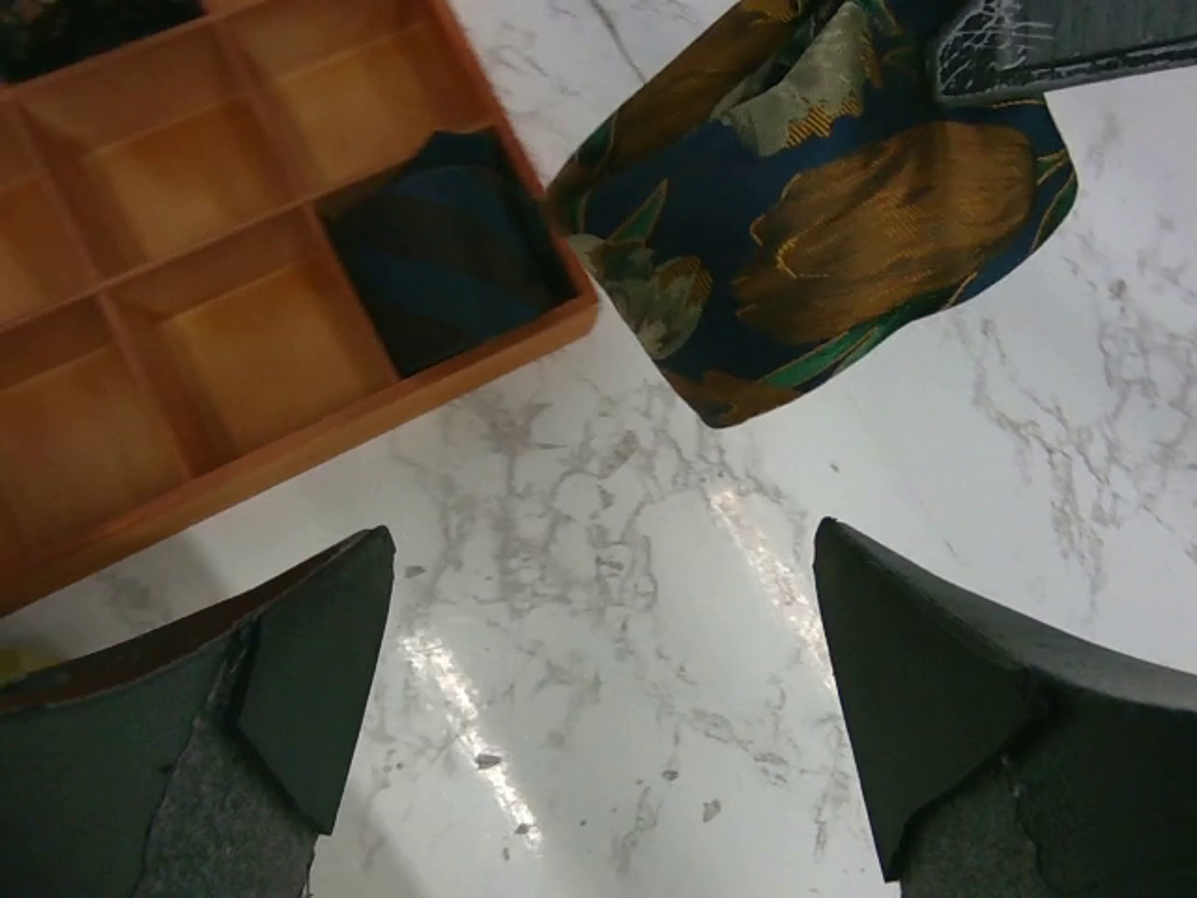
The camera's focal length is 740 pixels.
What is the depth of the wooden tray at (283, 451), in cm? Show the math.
Real size ≈ 17.9 cm
Edges: (106, 54), (304, 468)
Size in pixels = √((304 − 106)² + (468 − 54)²) = 459 px
Distance = focal length × real size / size in pixels = 740 × 17.9 / 459 = 28.9 cm
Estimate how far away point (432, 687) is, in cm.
32.4
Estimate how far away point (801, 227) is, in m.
0.130
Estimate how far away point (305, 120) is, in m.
0.337
